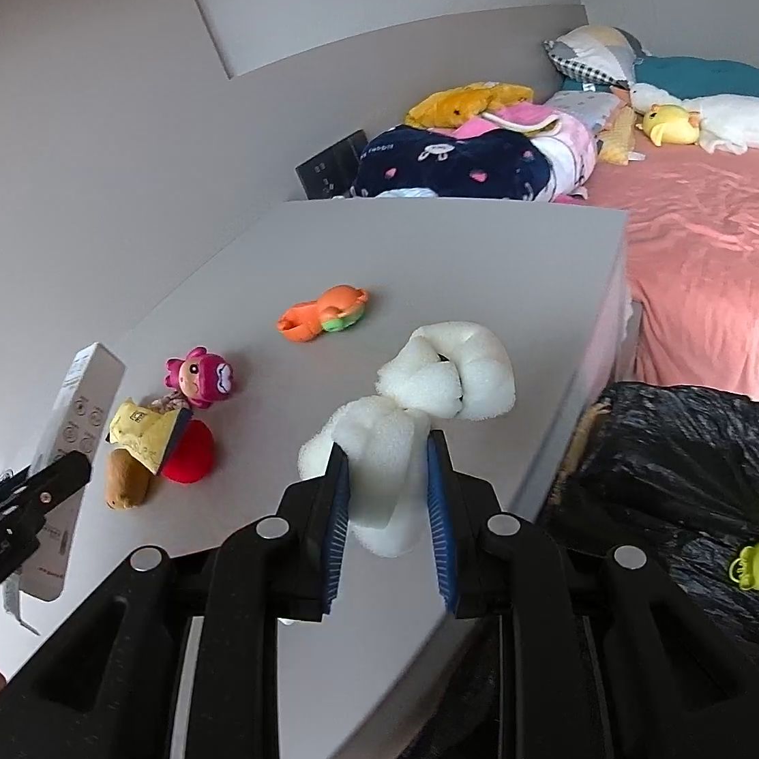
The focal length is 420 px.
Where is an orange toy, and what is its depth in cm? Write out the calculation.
Position in the image: (323, 314)
Edge pixels: (282, 334), (369, 294)
Size in pixels = sqrt((369 - 282)^2 + (334 - 294)^2) = 96 px
Physical size ≈ 7.5 cm
Depth = focal length * physical size / size in pixels = 420 * 7.5 / 96 = 32.8 cm
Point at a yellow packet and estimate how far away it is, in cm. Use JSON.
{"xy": [142, 429], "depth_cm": 24.6}
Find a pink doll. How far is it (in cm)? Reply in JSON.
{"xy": [200, 378], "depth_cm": 28.0}
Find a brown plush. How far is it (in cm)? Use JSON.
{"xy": [129, 481], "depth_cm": 23.6}
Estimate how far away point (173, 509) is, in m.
0.24
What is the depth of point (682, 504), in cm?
31.4
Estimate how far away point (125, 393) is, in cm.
36.1
